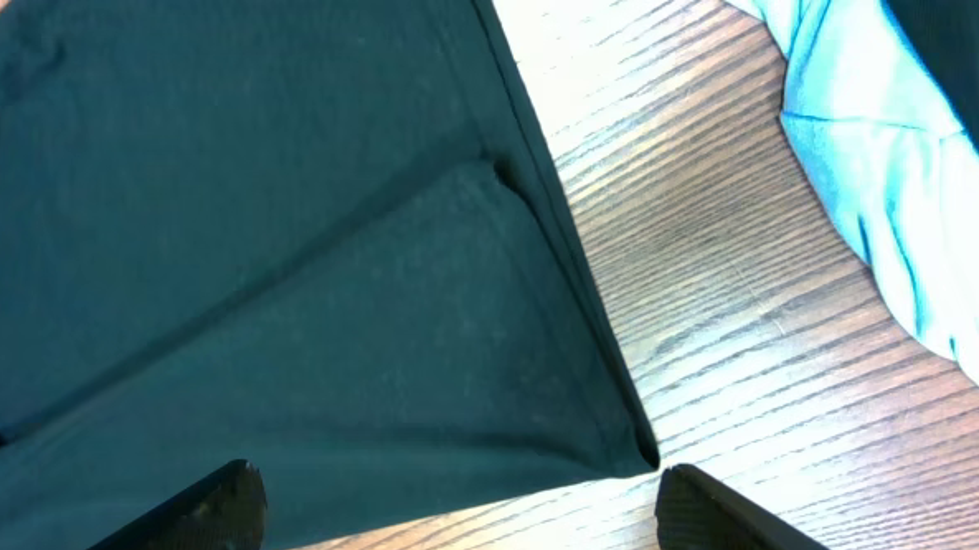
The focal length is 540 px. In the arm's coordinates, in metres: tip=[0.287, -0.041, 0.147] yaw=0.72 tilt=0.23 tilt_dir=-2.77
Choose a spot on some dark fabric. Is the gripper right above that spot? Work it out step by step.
Dark fabric: pixel (946, 27)
Where the gripper would land: (536, 256)
Offset right in the image ≈ 0.124 m
Offset up in the image ≈ 0.087 m
Image right, in the arm's axes = (cos(yaw), sin(yaw)) = (cos(0.72), sin(0.72)) = (0.752, 0.659)
Image up, in the arm's axes = (-sin(yaw), cos(yaw)) = (-0.659, 0.752)
Move = offset right * image right + offset up * image up = 0.124 * (0.752, 0.659) + 0.087 * (-0.659, 0.752) = (0.036, 0.147) m
Target = tip + move = (0.287, -0.041) + (0.036, 0.147) = (0.323, 0.106) m
Length of the move = sqrt(0.036^2 + 0.147^2) = 0.151 m
Lined up (within 0.02 m)? 0.151 >= 0.02, so no
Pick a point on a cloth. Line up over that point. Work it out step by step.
Cloth: pixel (898, 174)
Where the gripper would land: (536, 256)
Offset right in the image ≈ 0.122 m
Offset up in the image ≈ 0.042 m
Image right, in the arm's axes = (cos(yaw), sin(yaw)) = (cos(0.72), sin(0.72)) = (0.752, 0.659)
Image up, in the arm's axes = (-sin(yaw), cos(yaw)) = (-0.659, 0.752)
Move = offset right * image right + offset up * image up = 0.122 * (0.752, 0.659) + 0.042 * (-0.659, 0.752) = (0.064, 0.112) m
Target = tip + move = (0.287, -0.041) + (0.064, 0.112) = (0.351, 0.071) m
Length of the move = sqrt(0.064^2 + 0.112^2) = 0.129 m
Lined up before the move (within 0.02 m)? 0.129 >= 0.02, so no
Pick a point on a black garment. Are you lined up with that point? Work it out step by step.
Black garment: pixel (263, 271)
Where the gripper would land: (536, 256)
Offset right in the image ≈ -0.138 m
Offset up in the image ≈ -0.017 m
Image right, in the arm's axes = (cos(yaw), sin(yaw)) = (cos(0.72), sin(0.72)) = (0.752, 0.659)
Image up, in the arm's axes = (-sin(yaw), cos(yaw)) = (-0.659, 0.752)
Move = offset right * image right + offset up * image up = -0.138 * (0.752, 0.659) + (-0.017) * (-0.659, 0.752) = (-0.093, -0.104) m
Target = tip + move = (0.287, -0.041) + (-0.093, -0.104) = (0.194, -0.145) m
Length of the move = sqrt((-0.093)^2 + (-0.104)^2) = 0.140 m
Lined up (within 0.02 m)? 0.140 >= 0.02, so no
